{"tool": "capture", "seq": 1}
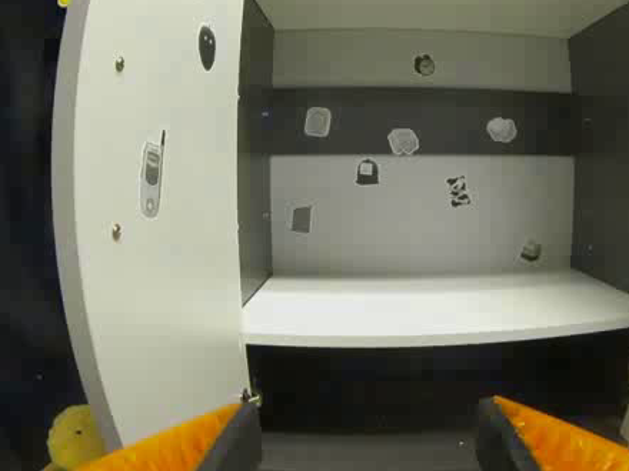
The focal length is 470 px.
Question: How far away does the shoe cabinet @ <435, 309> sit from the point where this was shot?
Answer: 50.0 cm

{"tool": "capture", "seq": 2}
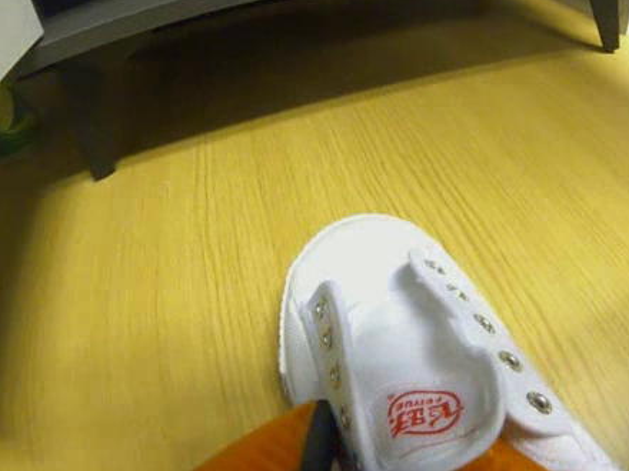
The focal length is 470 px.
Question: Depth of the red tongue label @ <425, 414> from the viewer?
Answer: 11.9 cm

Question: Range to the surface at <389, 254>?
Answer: 19.4 cm

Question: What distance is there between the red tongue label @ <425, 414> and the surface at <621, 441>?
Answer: 10.6 cm

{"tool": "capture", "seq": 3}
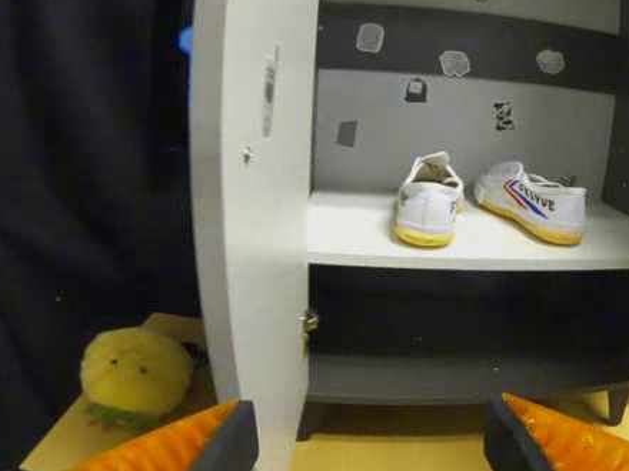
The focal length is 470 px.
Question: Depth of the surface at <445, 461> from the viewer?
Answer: 50.8 cm

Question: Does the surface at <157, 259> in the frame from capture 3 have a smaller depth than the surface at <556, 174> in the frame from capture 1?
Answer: nope

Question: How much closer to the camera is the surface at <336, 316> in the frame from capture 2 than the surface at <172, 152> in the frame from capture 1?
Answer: 13.0 cm

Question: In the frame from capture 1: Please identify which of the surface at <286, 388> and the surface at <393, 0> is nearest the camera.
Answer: the surface at <393, 0>

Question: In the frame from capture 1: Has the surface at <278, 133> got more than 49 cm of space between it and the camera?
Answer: yep

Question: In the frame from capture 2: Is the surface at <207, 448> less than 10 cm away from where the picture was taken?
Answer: nope

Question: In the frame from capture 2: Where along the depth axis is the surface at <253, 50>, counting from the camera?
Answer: 39.9 cm

